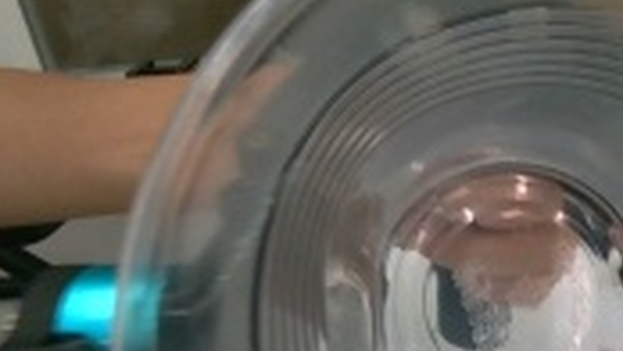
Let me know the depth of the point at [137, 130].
0.37 meters
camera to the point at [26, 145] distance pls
0.38 meters
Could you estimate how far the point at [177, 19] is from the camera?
2.55 meters
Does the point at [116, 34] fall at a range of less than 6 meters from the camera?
yes
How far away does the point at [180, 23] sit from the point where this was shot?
2.55 meters
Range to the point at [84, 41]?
2.61 meters
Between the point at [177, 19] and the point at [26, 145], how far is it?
2.24 meters
